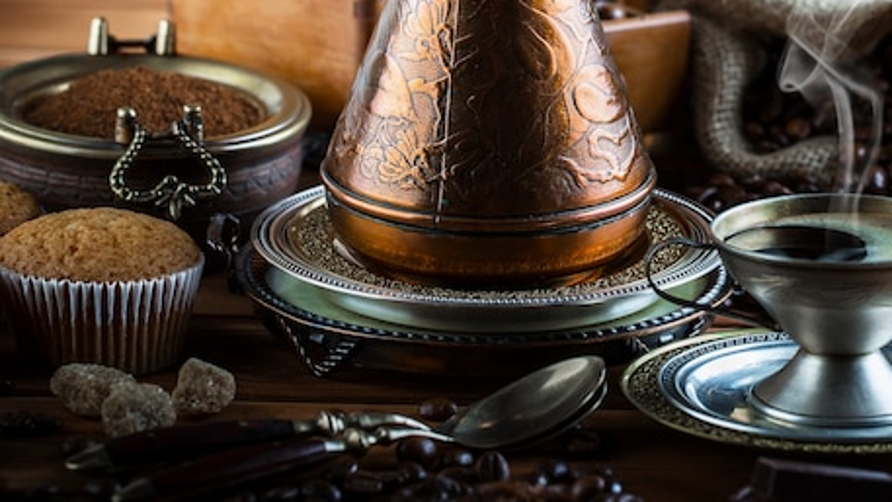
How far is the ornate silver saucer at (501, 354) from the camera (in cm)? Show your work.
Edges: (231, 263), (709, 326)
Actual size ≈ 14.6 cm
Size in pixels = √((709 - 231)² + (326 - 263)²) = 482 px
Focal length ≈ 2740 px
Distance from the camera = focal length × actual size / size in pixels = 2740 × 14.6 / 482 = 83.0 cm
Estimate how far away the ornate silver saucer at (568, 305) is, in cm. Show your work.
Edges: (259, 255), (719, 258)
Actual size ≈ 13.9 cm
Size in pixels = √((719 - 259)² + (258 - 255)²) = 460 px
Distance from the camera = focal length × actual size / size in pixels = 2740 × 13.9 / 460 = 82.8 cm
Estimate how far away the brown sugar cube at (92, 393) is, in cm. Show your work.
Edges: (50, 380), (136, 380)
Actual size ≈ 2.5 cm
Size in pixels = 136 - 50 = 86 px
Distance from the camera = focal length × actual size / size in pixels = 2740 × 2.5 / 86 = 79.7 cm
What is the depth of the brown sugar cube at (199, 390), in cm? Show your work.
Edges: (171, 392), (236, 392)
Actual size ≈ 1.9 cm
Size in pixels = 236 - 171 = 65 px
Distance from the camera = focal length × actual size / size in pixels = 2740 × 1.9 / 65 = 80.1 cm
